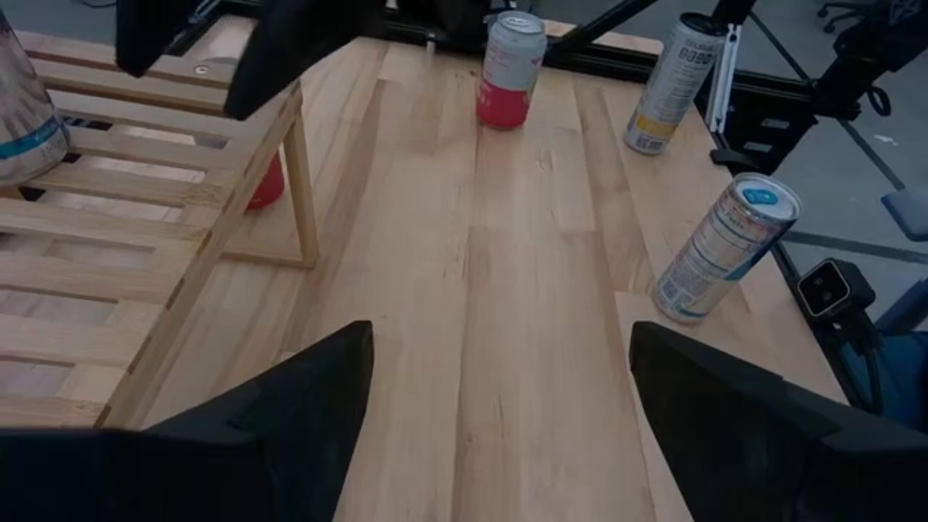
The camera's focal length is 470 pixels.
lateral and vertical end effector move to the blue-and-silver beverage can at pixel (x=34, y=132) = 20.2 cm to the left, 4.0 cm up.
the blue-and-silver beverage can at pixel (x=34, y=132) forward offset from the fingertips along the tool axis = 11.6 cm.
